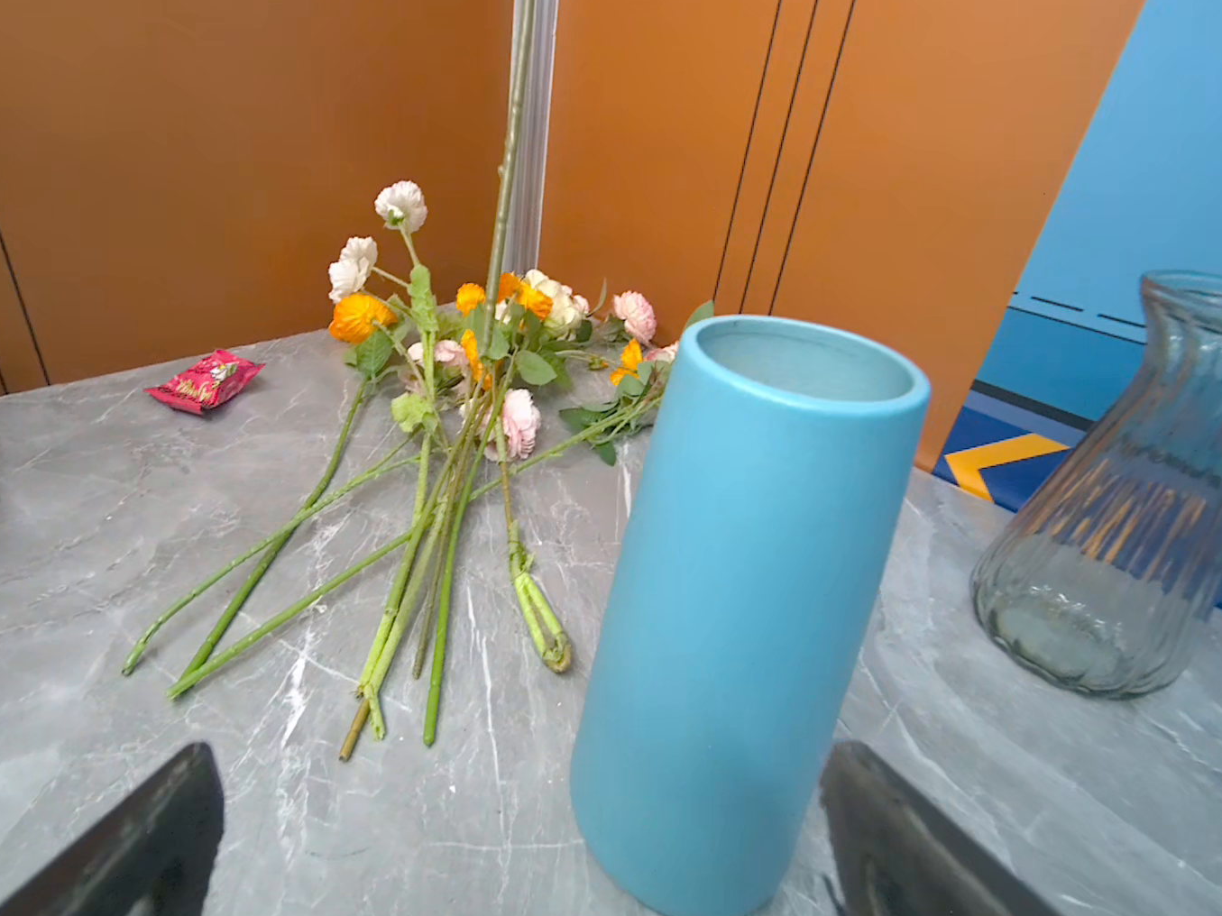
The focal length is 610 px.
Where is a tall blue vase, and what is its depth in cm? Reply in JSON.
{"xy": [785, 436], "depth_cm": 16.0}
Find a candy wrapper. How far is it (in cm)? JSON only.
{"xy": [214, 380], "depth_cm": 56.2}
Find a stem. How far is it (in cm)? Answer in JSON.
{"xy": [208, 670], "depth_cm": 32.7}
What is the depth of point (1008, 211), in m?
0.50
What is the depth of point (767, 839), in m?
0.23
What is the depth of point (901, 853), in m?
0.08
